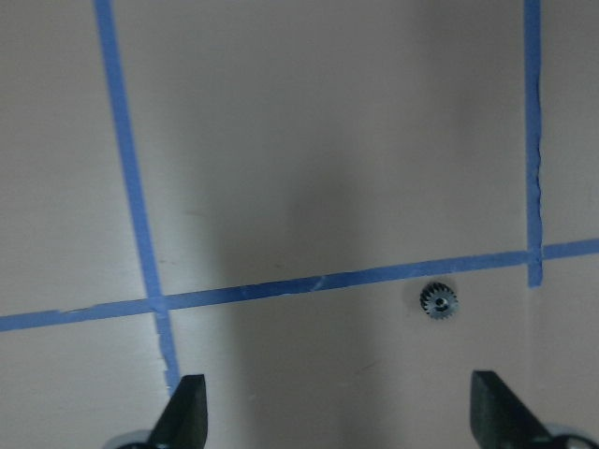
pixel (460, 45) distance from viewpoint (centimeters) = 25.2
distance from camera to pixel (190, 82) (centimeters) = 25.3
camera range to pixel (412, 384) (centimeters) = 29.2
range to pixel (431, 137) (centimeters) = 26.2
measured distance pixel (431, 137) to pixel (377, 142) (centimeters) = 3.3
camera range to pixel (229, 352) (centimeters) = 28.5
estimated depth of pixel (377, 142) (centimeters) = 26.2
